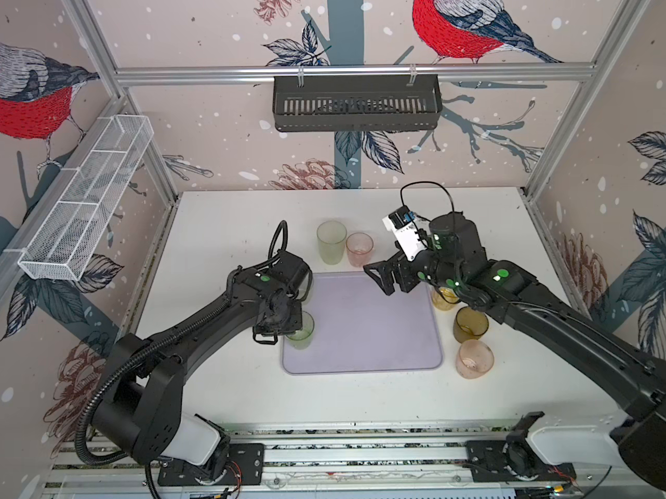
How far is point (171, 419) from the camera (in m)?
0.448
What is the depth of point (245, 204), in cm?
122.6
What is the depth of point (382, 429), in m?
0.809
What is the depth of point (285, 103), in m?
0.952
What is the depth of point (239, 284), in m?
0.609
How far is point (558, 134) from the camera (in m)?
1.081
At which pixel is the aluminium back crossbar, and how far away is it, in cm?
(280, 74), 94.5 cm
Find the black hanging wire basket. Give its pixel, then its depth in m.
(301, 104), 0.952 m
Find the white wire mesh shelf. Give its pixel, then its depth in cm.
(56, 251), 70.3 cm
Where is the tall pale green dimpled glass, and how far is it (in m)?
(331, 235), 0.986 m
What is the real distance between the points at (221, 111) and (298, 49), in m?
0.285
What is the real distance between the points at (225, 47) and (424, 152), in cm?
63.3
